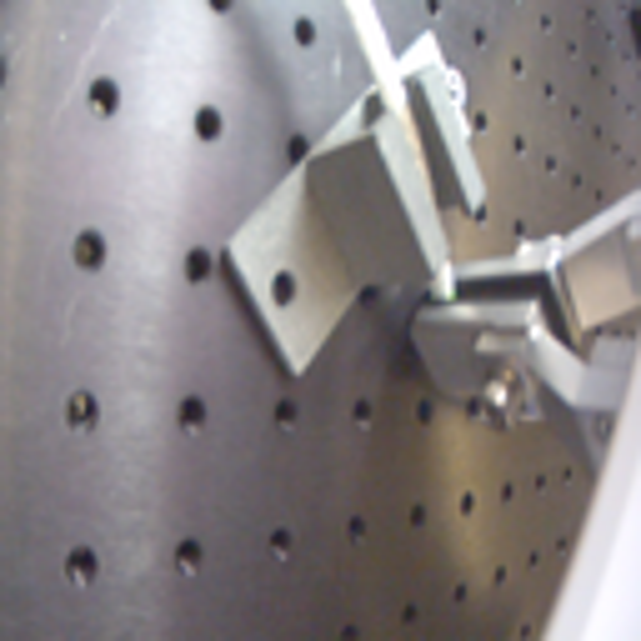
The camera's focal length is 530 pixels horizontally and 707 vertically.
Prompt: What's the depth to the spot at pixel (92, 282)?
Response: ~10.0 centimetres.

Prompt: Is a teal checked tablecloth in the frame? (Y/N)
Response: N.

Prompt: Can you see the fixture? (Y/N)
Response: Y.

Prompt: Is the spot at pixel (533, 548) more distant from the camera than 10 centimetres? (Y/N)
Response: Y.

